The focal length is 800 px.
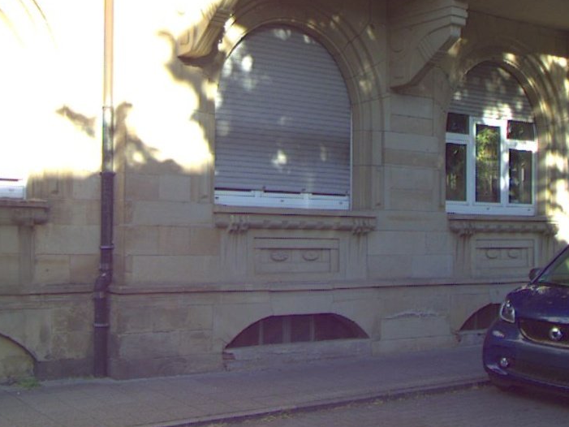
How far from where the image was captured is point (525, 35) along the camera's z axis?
1169 cm

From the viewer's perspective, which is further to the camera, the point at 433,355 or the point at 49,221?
the point at 433,355

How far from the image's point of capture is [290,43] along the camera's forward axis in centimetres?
932

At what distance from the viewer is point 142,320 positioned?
7674 millimetres

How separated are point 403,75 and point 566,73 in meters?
3.58

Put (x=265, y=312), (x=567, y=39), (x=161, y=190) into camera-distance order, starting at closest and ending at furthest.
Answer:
(x=161, y=190)
(x=265, y=312)
(x=567, y=39)

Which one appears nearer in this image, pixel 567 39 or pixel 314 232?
pixel 314 232

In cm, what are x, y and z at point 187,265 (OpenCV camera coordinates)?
(-99, 51, 805)

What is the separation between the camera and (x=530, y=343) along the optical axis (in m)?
7.61

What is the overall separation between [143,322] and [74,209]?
1252mm

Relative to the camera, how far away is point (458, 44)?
35.4 ft

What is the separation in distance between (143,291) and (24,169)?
1635 millimetres

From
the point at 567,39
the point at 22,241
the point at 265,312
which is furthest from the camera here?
the point at 567,39

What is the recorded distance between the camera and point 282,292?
8.79 metres

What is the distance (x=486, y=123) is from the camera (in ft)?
44.9

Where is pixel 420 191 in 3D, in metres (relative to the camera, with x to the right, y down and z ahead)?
(1.65, -0.26, 10.35)

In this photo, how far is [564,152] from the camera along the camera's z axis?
12.3m

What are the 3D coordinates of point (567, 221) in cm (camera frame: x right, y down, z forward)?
(402, 11, 1235)

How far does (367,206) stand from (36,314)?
414 centimetres

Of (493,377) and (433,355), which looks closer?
(493,377)

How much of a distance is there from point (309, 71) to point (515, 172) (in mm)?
4398

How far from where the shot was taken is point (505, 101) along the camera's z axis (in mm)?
11806

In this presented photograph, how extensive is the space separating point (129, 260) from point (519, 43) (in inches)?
266
